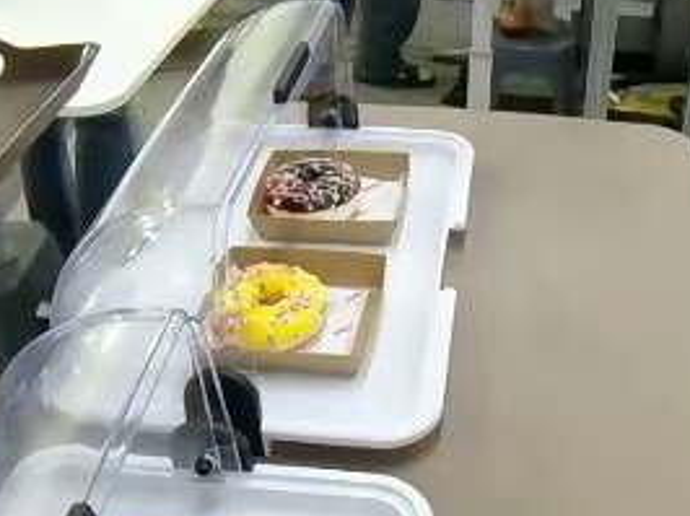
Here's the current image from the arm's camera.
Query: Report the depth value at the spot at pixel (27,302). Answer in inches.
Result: approximately 68.5 in
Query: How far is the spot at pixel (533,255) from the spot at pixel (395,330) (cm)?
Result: approximately 19.8 cm
